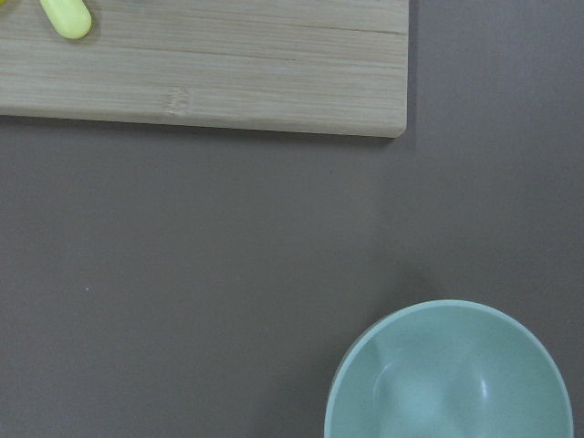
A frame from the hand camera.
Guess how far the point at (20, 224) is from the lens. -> 10.3 inches from the camera.
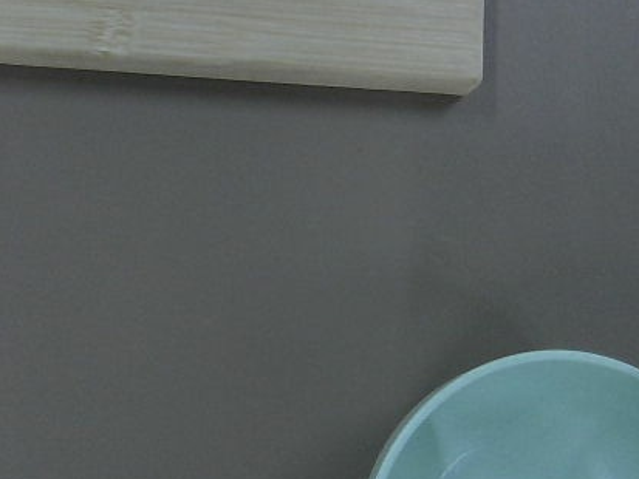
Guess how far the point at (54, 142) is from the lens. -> 10.7 inches from the camera.
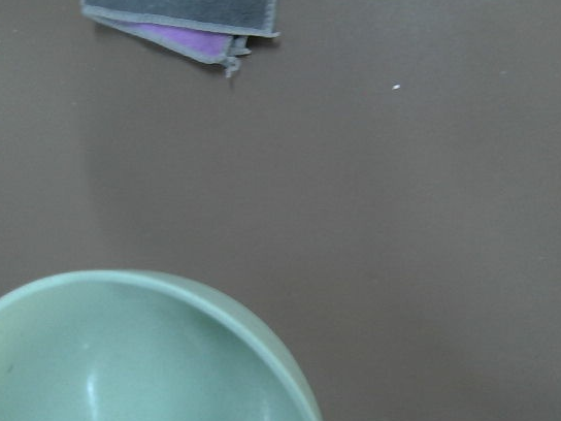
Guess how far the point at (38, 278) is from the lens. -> 14.2 inches from the camera.
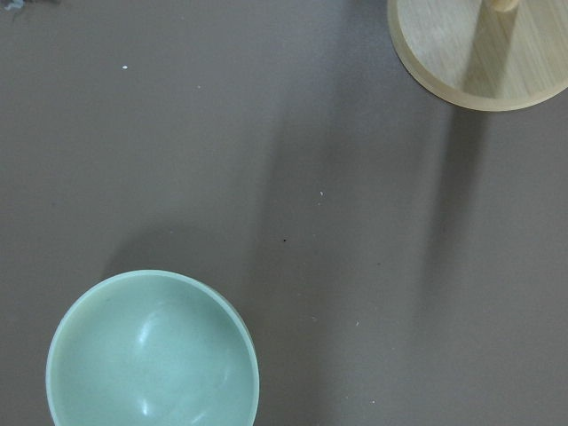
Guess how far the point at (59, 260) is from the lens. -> 12.5 inches from the camera.
